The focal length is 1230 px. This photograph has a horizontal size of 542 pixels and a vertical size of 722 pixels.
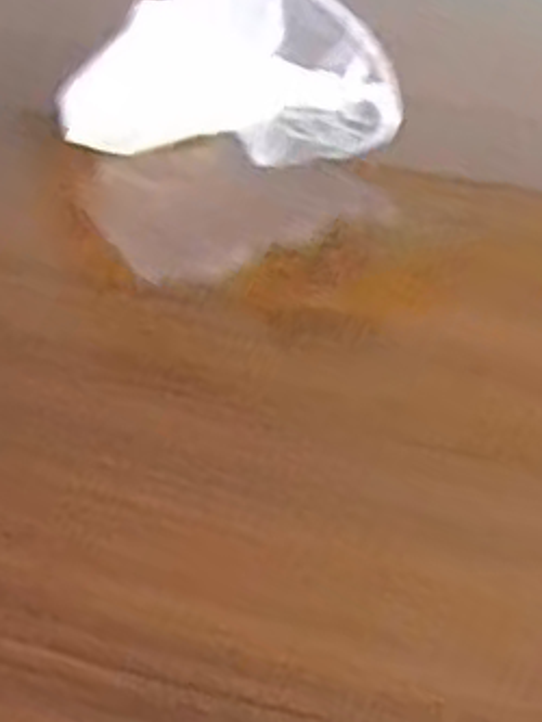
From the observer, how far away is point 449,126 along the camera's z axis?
900 millimetres

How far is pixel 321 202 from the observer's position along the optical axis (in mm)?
743

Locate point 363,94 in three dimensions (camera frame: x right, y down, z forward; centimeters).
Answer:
(5.2, -15.2, 69.1)

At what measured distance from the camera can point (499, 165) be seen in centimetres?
90.2

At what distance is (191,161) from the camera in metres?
0.748

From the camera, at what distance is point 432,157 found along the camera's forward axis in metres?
0.904

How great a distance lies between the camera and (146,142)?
27.26 inches

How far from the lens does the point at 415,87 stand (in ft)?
2.928

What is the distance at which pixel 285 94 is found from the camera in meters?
0.694

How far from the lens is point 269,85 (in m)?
0.696
